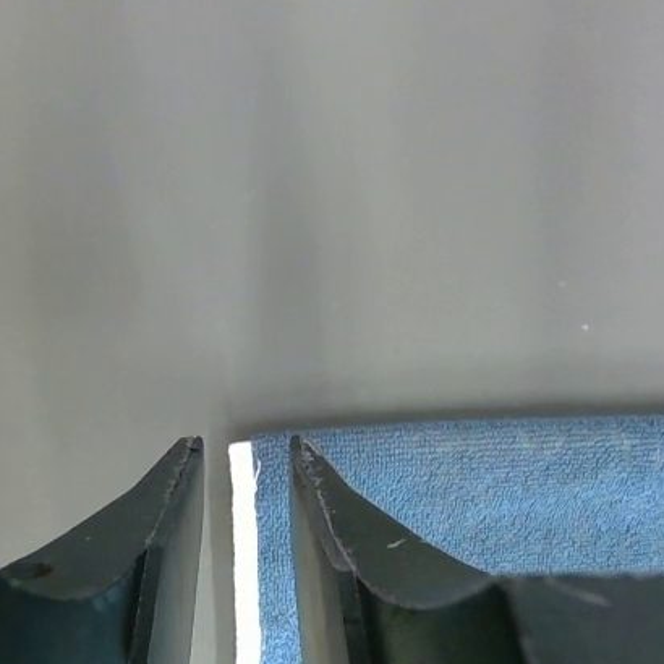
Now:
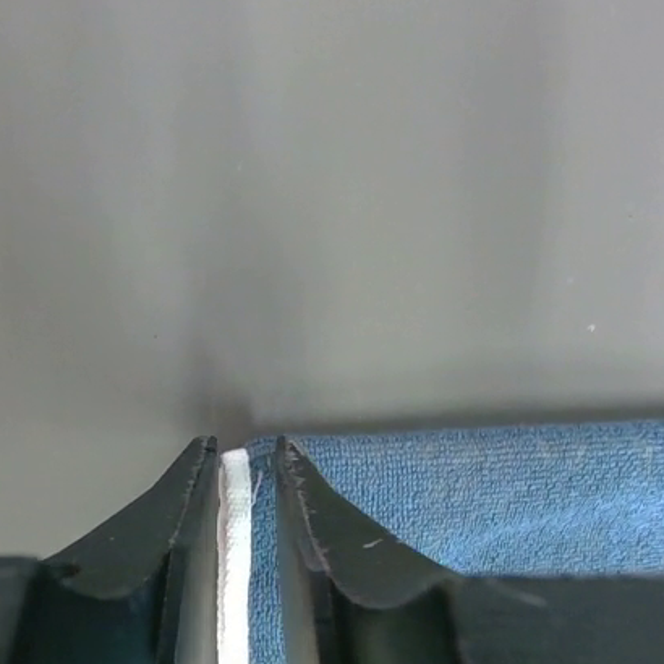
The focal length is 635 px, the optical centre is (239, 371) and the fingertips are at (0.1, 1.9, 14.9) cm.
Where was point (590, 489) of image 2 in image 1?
[568, 478]
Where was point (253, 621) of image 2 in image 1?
[262, 590]
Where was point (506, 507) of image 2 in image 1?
[484, 491]
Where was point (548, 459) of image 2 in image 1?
[526, 449]
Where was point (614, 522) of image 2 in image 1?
[600, 511]
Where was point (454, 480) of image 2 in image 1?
[436, 466]
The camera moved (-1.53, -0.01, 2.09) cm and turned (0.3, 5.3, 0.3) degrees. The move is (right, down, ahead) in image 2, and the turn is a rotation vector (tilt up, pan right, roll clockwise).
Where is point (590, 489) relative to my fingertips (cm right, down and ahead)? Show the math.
Same point in image 1: (568, 478)
Lens distortion: small
Corrected for the turn = (568, 478) rotated by (-0.3, -5.3, -0.3) degrees = (497, 475)
Parallax in x = 497 − 590 = -93 px
Pixels from centre = 497 − 239 = 258 px
Depth = (focal length × move right − pixels from centre × move ahead) / parallax = (635 × (-1.53) − 258 × 2.09) / (-93) = (-971.55 − 539.22) / (-93) = -1510.77 / (-93) = 16.2 cm
Right of the camera = (x − centre x) × depth / focal length = (590 − 239) × 16.2 / 635 = 9.0 cm
Down from the camera = (y − centre y) × depth / focal length = (489 − 371) × 16.2 / 635 = 3.0 cm
Offset = (right, down, depth) − fingertips = (9.0, 3.0, 16.2) − (0.1, 1.9, 14.9) = (8.9, 1.1, 1.3) cm
Would the fingertips close on that exact spot? no
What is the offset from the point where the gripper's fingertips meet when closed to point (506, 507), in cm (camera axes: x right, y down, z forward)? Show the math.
Same point in image 1: (484, 491)
Lens distortion: small
Corrected for the turn = (484, 491) rotated by (-0.3, -5.3, -0.3) degrees = (419, 490)
Parallax in x = 419 − 506 = -87 px
Pixels from centre = 419 − 239 = 180 px
Depth = (focal length × move right − pixels from centre × move ahead) / parallax = (635 × (-1.53) − 180 × 2.09) / (-87) = (-971.55 − 376.2) / (-87) = -1347.75 / (-87) = 15.5 cm
Right of the camera = (x − centre x) × depth / focal length = (506 − 239) × 15.5 / 635 = 6.5 cm
Down from the camera = (y − centre y) × depth / focal length = (507 − 371) × 15.5 / 635 = 3.3 cm
Offset = (right, down, depth) − fingertips = (6.5, 3.3, 15.5) − (0.1, 1.9, 14.9) = (6.4, 1.4, 0.6) cm
Would the fingertips close on that exact spot? no
